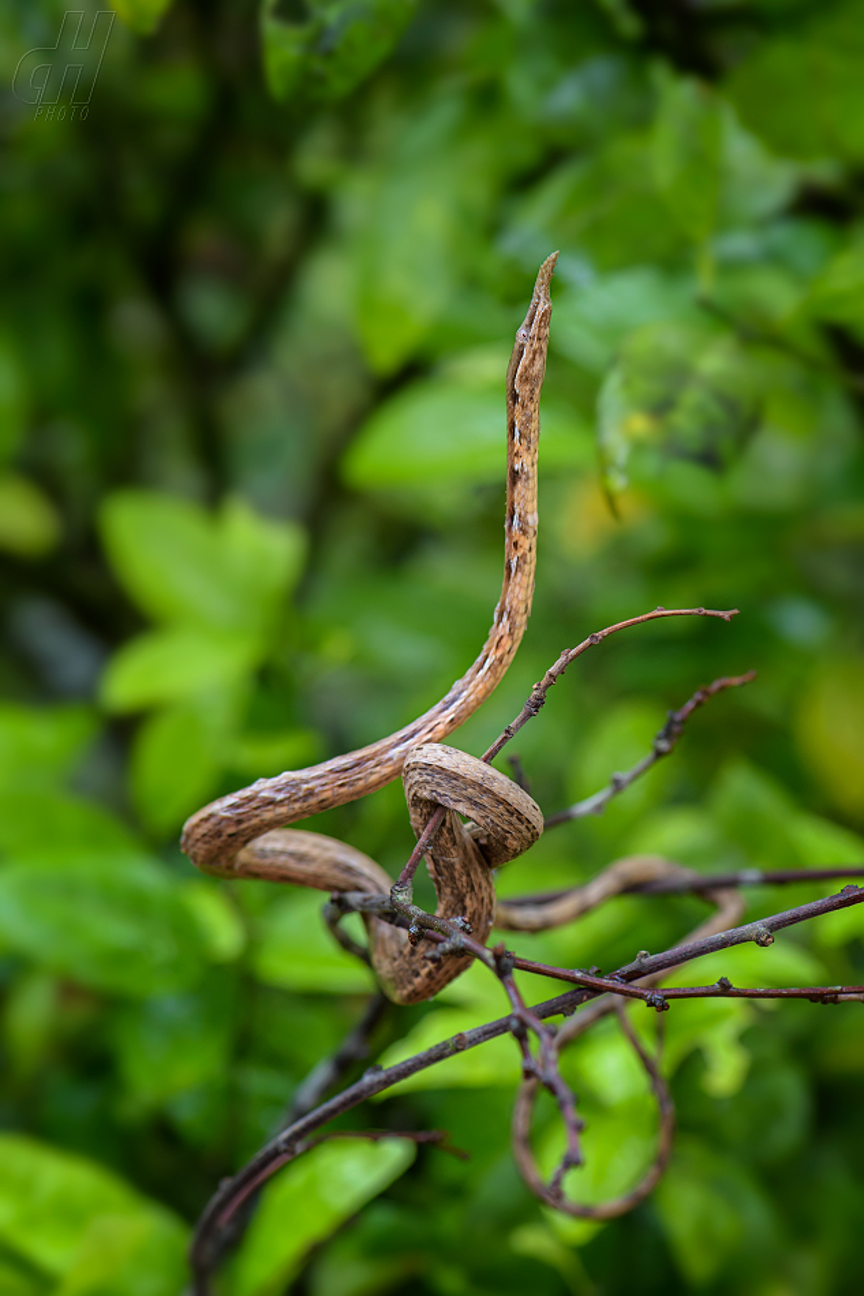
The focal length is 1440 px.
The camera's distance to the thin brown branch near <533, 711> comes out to 463 millimetres.
